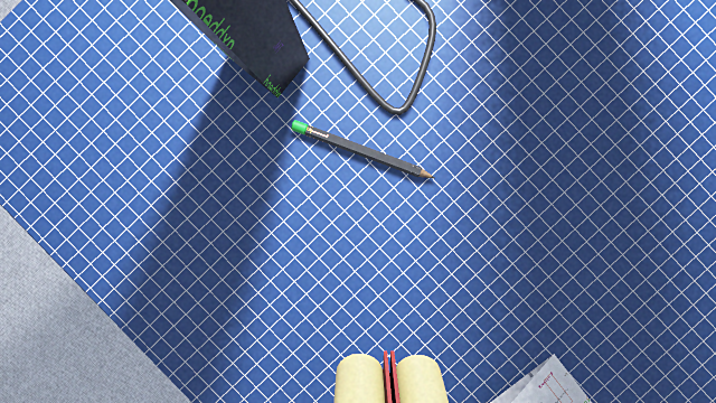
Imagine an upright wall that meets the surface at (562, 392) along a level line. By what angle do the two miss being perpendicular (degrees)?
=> 21 degrees
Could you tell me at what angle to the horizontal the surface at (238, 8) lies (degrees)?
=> 90 degrees
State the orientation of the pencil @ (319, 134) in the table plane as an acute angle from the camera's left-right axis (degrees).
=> 21 degrees
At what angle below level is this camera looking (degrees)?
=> 88 degrees
